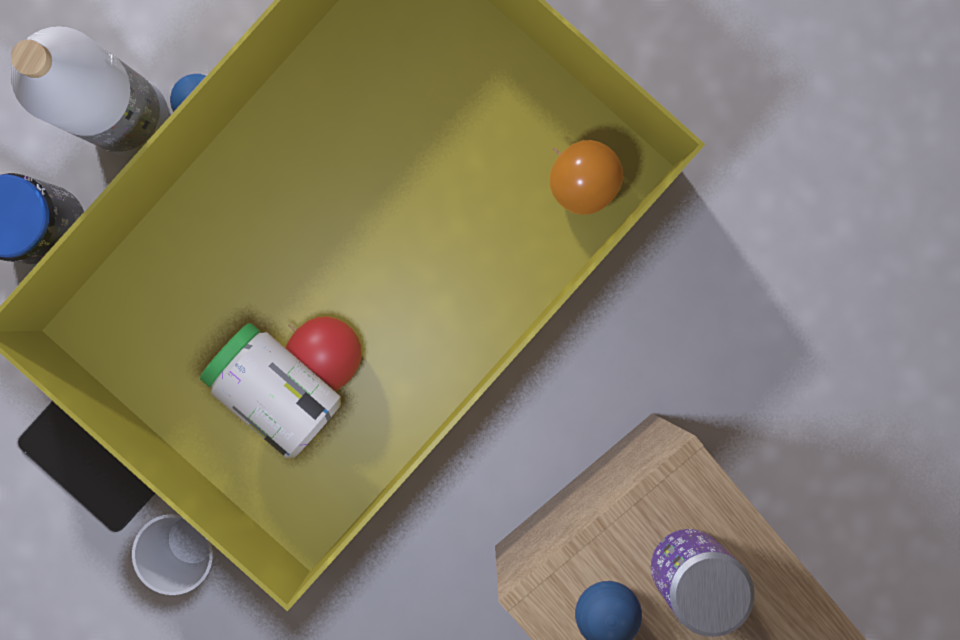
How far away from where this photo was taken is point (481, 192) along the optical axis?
1.399 m

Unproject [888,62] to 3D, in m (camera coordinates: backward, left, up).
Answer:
(-1.403, -0.445, 0.281)

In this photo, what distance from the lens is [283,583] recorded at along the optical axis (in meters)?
1.282

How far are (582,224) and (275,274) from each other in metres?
0.338

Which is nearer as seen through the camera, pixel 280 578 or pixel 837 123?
pixel 280 578

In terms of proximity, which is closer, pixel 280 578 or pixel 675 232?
pixel 280 578

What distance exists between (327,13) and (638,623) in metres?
0.734

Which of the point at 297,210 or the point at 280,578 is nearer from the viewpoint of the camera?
the point at 280,578

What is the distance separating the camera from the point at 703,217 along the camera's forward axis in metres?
1.402

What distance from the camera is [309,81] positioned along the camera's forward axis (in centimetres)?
140.0

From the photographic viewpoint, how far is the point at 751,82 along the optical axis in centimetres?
140.3

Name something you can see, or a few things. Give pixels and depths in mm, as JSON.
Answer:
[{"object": "can", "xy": [702, 583], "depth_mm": 999}, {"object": "phone", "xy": [84, 468], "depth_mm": 1393}]

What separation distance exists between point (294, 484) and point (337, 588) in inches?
4.83

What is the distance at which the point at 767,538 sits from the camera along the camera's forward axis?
112.1 cm

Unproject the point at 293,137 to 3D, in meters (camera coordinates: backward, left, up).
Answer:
(-1.400, 0.203, 0.198)

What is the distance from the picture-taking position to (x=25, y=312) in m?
1.299

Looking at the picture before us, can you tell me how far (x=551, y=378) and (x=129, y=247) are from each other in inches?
18.92

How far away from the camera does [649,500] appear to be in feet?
3.677
